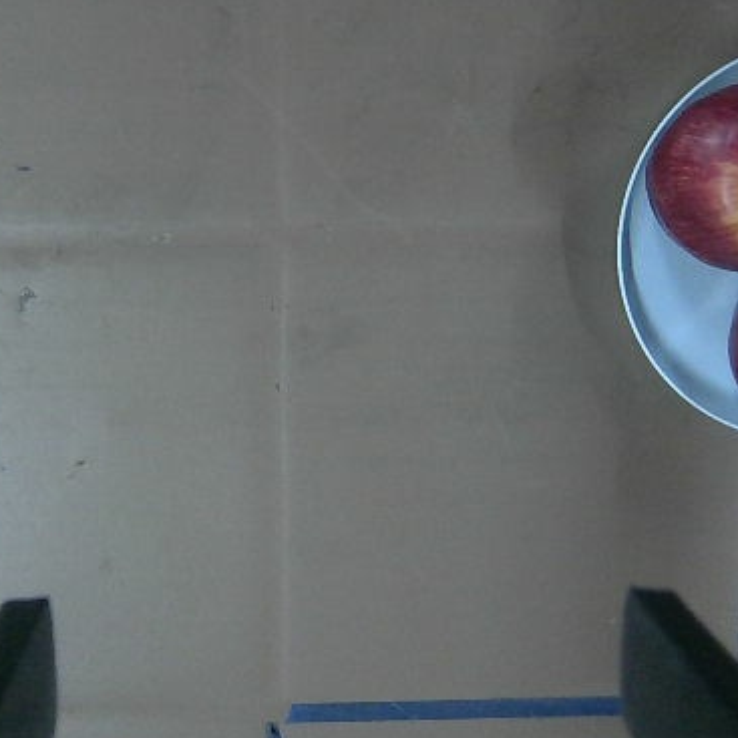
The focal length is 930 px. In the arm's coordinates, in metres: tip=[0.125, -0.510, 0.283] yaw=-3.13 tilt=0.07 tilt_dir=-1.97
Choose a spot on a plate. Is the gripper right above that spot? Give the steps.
Plate: at (682, 300)
Where the gripper would land: (277, 382)
Offset right in the image ≈ 0.188 m
Offset up in the image ≈ 0.035 m
Image right, in the arm's axes = (cos(yaw), sin(yaw)) = (cos(-3.13), sin(-3.13)) = (-1.000, -0.012)
Image up, in the arm's axes = (-sin(yaw), cos(yaw)) = (0.012, -1.000)
Move = offset right × image right + offset up × image up = 0.188 × (-1.000, -0.012) + 0.035 × (0.012, -1.000) = (-0.188, -0.037) m
New position = tip + move = (0.125, -0.510) + (-0.188, -0.037) = (-0.063, -0.547) m
Length of the move = √((-0.188)² + (-0.037)²) = 0.192 m
Lined up (within 0.02 m)? 0.192 ≥ 0.02, so no
